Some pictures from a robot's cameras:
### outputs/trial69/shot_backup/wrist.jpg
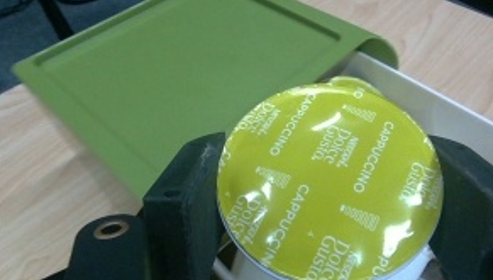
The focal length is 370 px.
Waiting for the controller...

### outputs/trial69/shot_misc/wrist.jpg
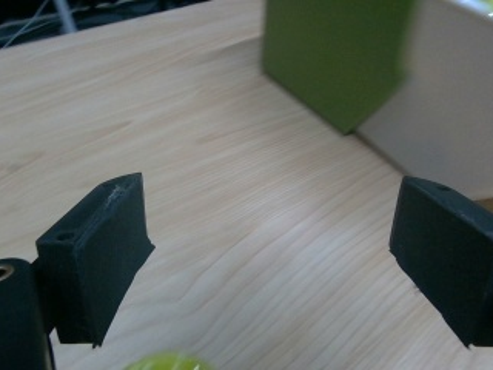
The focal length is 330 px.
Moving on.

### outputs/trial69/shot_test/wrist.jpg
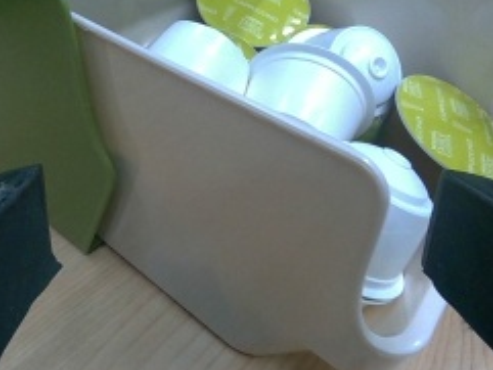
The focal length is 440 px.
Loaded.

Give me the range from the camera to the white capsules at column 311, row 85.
0.156 m.
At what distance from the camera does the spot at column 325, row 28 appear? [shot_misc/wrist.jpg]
0.239 m.
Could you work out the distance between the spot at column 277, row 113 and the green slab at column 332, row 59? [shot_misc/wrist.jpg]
0.064 m.
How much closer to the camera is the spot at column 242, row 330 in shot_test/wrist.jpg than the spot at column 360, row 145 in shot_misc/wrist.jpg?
0.102 m.
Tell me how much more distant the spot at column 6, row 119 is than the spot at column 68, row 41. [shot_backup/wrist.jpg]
0.155 m.
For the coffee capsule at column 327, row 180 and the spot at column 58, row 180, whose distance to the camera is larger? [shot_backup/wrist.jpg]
The spot at column 58, row 180.
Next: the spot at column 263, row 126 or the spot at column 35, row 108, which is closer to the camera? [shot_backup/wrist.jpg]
The spot at column 263, row 126.
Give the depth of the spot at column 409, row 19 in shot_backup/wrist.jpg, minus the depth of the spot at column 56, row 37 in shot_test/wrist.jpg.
0.280 m.
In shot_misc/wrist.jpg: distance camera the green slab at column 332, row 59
0.246 m.
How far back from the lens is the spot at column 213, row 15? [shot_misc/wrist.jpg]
0.420 m.
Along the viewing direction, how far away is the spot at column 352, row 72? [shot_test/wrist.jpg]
0.162 m.
